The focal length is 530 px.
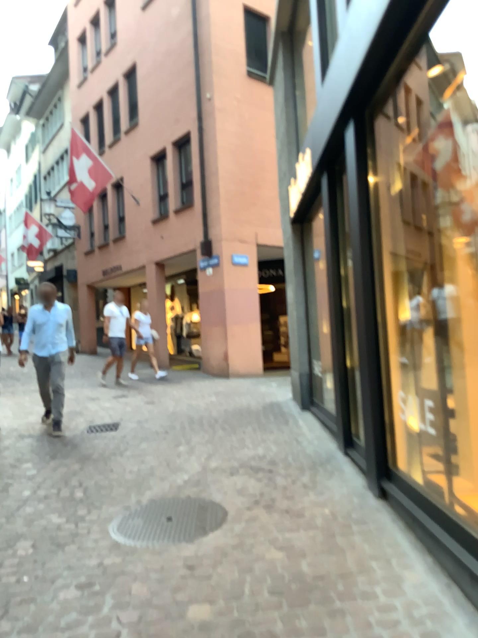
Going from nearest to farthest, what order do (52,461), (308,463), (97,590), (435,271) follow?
(97,590) → (435,271) → (308,463) → (52,461)

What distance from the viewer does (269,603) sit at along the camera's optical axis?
2215mm

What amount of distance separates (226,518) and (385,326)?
1.49 metres

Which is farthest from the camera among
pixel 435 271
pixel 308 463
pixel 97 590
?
pixel 308 463

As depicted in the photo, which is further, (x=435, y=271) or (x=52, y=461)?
(x=52, y=461)

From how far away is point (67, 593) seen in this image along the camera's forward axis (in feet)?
7.86

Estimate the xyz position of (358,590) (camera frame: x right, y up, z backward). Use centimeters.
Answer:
(51, -119, -225)

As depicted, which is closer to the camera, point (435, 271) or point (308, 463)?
point (435, 271)

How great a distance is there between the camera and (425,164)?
11.5ft

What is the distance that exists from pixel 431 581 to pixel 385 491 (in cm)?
83

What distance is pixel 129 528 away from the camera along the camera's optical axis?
3057 mm

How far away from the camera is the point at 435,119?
3.51 meters

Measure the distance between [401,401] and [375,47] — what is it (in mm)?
1935

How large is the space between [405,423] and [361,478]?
92 centimetres

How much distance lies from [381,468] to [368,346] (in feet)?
2.50

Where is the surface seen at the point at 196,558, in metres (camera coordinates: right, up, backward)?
(-0.21, -1.24, -2.66)

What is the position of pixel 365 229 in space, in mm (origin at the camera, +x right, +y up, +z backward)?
(836, 540, -3445)

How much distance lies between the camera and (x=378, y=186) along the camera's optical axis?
3430 millimetres

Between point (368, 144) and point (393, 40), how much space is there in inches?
27.9

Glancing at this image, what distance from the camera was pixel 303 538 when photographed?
279 centimetres

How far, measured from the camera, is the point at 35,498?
147 inches

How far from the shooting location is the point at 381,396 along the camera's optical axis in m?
3.31

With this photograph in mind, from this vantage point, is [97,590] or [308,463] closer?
[97,590]
